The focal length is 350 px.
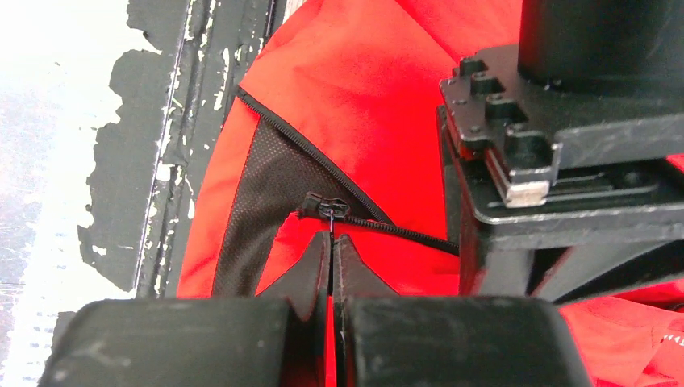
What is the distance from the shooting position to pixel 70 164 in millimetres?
244

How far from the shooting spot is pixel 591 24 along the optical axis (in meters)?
0.082

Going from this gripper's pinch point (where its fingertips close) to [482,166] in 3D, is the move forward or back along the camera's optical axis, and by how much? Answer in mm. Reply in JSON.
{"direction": "back", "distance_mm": 47}

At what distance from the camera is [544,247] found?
90mm

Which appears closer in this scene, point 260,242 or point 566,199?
point 566,199

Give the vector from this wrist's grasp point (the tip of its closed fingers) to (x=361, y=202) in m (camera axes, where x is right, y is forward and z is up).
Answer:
(0.020, 0.101, 0.014)

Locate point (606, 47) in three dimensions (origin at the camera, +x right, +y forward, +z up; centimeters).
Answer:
(6.4, 8.2, 3.6)

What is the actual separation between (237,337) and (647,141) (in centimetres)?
9.4

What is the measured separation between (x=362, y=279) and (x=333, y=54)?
18.3cm

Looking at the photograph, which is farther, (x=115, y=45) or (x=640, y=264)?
(x=115, y=45)

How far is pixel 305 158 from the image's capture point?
0.248m

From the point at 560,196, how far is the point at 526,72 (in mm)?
42

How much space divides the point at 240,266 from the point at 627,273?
0.224m

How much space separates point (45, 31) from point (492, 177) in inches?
12.33

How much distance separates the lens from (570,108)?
3.37 inches

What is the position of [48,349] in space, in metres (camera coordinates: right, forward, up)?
(-0.196, 0.235, -0.103)

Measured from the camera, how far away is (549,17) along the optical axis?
0.090 metres

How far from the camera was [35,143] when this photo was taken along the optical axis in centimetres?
24.1

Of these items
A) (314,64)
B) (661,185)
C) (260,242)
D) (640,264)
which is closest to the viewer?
(661,185)

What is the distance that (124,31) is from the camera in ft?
0.841

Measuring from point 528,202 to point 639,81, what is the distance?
3.8cm

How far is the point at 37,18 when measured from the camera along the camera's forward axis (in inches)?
9.67

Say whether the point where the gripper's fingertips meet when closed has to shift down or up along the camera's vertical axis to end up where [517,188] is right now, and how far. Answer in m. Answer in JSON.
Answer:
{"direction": "up", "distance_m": 0.020}

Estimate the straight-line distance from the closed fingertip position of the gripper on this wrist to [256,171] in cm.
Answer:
12.2

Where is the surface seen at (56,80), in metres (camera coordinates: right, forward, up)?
(-0.200, 0.246, 0.084)

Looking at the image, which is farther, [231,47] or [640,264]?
[231,47]

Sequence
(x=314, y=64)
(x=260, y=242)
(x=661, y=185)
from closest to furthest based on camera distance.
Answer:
1. (x=661, y=185)
2. (x=314, y=64)
3. (x=260, y=242)
